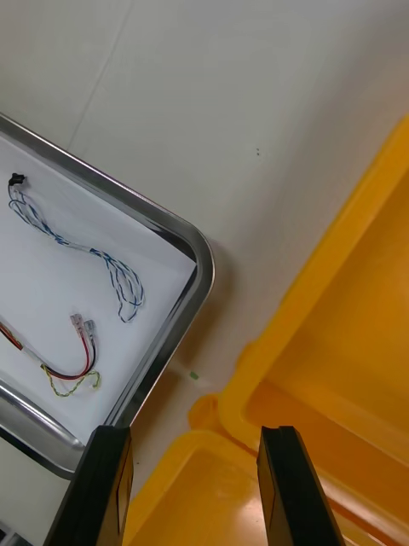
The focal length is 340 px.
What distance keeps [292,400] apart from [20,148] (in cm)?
31.3

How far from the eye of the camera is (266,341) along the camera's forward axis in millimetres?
206

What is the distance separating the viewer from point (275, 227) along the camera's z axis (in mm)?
260

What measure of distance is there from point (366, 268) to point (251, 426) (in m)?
0.142

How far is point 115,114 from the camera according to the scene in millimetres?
270

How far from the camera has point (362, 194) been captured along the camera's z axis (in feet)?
0.599

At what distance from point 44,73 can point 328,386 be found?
1.136ft

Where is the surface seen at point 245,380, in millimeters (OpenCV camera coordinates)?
(31, 69, 213)

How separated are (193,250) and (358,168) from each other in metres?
0.133

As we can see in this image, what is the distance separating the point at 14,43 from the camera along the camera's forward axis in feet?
0.908

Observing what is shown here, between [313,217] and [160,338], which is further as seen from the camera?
[160,338]

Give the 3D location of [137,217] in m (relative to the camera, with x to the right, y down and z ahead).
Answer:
(-0.048, -0.045, 0.274)

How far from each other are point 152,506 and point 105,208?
23.1 centimetres

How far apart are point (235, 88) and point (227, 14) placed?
5.1cm

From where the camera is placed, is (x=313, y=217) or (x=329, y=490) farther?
(x=313, y=217)

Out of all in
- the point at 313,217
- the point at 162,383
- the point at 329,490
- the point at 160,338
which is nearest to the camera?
the point at 329,490

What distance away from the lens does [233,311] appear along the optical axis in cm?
27.8

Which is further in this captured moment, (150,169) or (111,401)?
(111,401)

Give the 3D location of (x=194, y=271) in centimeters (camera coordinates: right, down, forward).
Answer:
(-0.2, -0.1, 26.5)

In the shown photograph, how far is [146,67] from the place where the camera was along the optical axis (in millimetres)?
259

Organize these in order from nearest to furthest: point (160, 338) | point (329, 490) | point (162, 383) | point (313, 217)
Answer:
1. point (329, 490)
2. point (313, 217)
3. point (160, 338)
4. point (162, 383)

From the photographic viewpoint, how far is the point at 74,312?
303 millimetres

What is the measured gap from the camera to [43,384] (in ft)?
1.059
